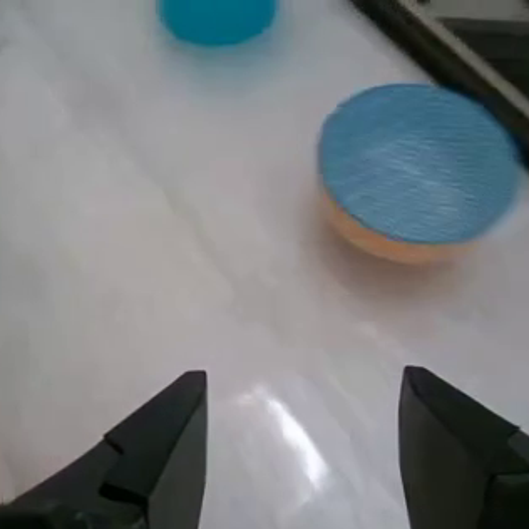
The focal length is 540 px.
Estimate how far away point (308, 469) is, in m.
0.28
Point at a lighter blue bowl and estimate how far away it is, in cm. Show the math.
Position in the image: (417, 159)
Edges: (318, 174), (521, 174)
Size in the image = 521 - 318 = 203 px
Physical size ≈ 11.5 cm
Distance = focal length * physical size / size in the image = 540 * 11.5 / 203 = 30.6 cm
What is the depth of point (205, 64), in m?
0.44
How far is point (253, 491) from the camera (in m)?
0.28
